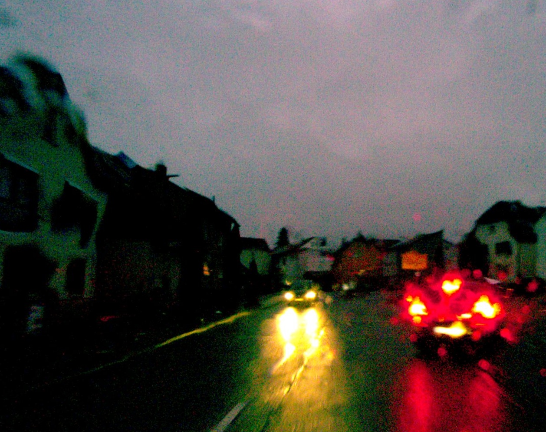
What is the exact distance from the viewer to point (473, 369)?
20.1 ft

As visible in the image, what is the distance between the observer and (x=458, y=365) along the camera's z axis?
6759 millimetres

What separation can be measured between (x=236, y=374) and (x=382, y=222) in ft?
83.9

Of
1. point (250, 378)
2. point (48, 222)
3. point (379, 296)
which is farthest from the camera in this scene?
point (379, 296)

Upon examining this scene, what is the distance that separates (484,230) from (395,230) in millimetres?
22050

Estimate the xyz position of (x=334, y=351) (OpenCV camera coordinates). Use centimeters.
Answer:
(130, 281, 868)

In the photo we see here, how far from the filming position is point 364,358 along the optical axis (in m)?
7.59

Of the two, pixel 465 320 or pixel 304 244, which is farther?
pixel 304 244

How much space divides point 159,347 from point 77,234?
34.4ft

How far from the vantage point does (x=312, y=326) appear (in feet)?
46.0

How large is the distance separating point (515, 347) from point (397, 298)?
785 inches

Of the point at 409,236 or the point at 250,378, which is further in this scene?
the point at 409,236

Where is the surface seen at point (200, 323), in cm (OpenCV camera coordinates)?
(-243, 380, 1604)

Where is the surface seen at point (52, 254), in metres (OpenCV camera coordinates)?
(-7.43, 1.51, 17.80)

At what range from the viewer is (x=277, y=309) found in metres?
26.8

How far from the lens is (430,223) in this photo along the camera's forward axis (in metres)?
30.1

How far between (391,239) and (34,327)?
23.5m

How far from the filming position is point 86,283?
20137mm

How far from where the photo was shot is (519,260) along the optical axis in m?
40.6

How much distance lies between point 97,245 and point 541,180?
19.2 meters

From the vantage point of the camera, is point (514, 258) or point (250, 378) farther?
point (514, 258)

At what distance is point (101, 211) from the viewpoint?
2229 cm

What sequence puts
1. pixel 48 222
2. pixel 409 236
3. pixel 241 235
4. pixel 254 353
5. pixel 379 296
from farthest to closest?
pixel 379 296 > pixel 409 236 > pixel 241 235 > pixel 48 222 > pixel 254 353
